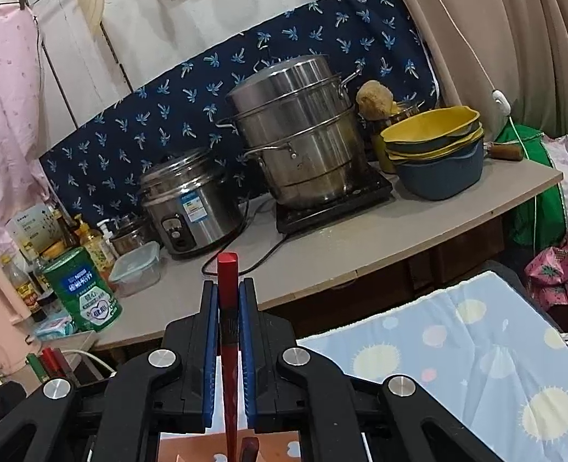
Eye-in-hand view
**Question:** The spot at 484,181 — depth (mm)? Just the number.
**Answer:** 651

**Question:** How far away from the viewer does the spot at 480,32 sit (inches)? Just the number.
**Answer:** 30.9

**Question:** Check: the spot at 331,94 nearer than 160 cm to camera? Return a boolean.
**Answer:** true

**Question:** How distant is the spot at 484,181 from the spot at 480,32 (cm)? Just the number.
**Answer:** 53.0

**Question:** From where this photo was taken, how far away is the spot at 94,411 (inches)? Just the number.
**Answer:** 2.5

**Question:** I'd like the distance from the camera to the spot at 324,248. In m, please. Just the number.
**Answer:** 0.687

